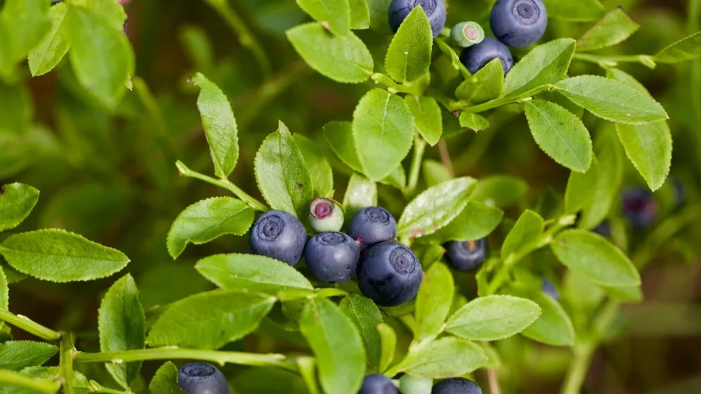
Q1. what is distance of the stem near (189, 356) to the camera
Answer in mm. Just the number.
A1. 132

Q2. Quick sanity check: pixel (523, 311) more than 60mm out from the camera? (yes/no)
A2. Yes

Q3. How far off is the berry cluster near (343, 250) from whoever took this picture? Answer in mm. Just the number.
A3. 138

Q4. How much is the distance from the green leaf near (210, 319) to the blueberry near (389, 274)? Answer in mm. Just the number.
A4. 23

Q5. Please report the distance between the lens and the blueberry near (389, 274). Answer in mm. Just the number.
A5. 138

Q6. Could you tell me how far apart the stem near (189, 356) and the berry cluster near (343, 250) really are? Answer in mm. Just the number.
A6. 23

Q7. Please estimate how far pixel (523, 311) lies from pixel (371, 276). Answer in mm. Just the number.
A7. 21

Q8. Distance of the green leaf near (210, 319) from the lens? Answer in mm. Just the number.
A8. 132

